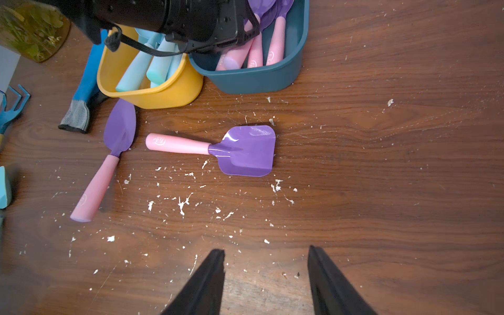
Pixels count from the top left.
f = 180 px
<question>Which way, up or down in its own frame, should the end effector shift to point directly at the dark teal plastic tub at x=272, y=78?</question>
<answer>up</answer>
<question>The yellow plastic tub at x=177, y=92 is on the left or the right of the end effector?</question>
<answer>left</answer>
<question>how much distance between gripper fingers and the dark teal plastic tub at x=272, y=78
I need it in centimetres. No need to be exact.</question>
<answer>approximately 21cm</answer>
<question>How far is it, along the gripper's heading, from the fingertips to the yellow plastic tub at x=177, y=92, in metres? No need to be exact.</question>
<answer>approximately 0.22m</answer>
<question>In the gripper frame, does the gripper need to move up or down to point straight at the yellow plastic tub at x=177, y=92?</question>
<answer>up</answer>
